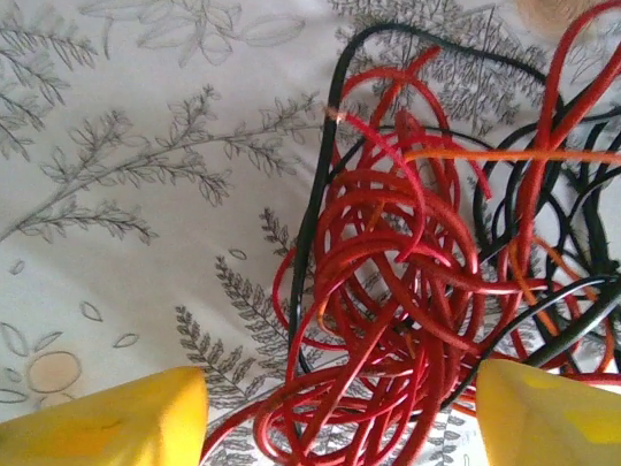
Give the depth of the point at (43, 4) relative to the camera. 125 millimeters
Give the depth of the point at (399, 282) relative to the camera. 110 millimeters
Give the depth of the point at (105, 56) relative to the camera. 128 millimeters
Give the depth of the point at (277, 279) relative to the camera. 137 millimeters
